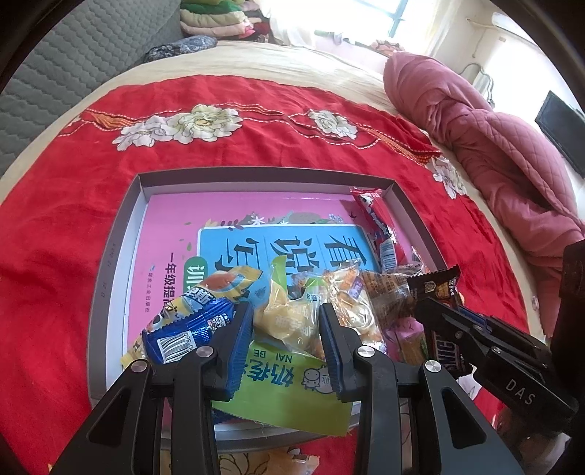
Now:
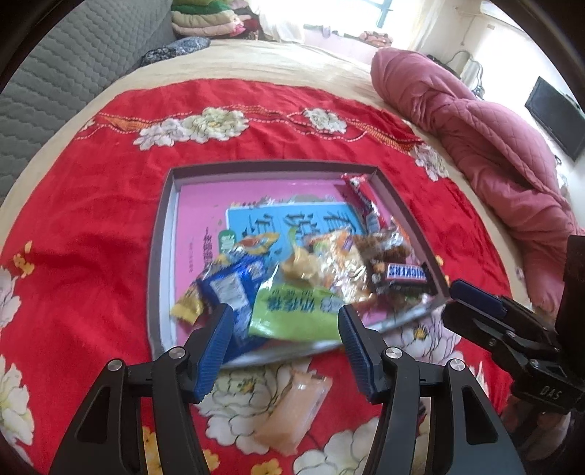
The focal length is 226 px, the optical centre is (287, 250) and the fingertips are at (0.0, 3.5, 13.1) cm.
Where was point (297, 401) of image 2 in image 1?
out of view
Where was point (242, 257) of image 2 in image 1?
[207, 303]
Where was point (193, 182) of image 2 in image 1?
[166, 191]
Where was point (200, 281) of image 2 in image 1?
[148, 334]
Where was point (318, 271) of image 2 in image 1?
[301, 327]
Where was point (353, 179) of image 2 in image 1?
[365, 195]
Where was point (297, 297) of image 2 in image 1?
[268, 363]
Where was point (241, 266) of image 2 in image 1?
[201, 319]
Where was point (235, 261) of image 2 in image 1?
[196, 308]
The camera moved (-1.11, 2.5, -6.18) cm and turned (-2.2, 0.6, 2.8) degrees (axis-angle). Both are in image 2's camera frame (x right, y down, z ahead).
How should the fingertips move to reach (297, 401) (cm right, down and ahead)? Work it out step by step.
Match in image 1: out of view, so can't triangulate
Estimated depth ~ 15.3 cm
Right of the camera ~ 0.8 cm
Down from the camera ~ 12.3 cm
Offset = (right, down, depth) - fingertips = (0.8, 12.3, 15.3) - (0.0, 3.5, 13.1) = (0.8, 8.8, 2.2) cm
Would closing now pinch that exact spot? no
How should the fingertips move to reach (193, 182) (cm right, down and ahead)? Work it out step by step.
Match in image 1: (166, 191)
Lens distortion: too large to triangulate
Estimated depth ~ 26.2 cm
Right of the camera ~ -12.0 cm
Down from the camera ~ -8.7 cm
Offset = (right, down, depth) - fingertips = (-12.0, -8.7, 26.2) - (0.0, 3.5, 13.1) = (-12.0, -12.2, 13.1) cm
Would closing now pinch that exact spot? no
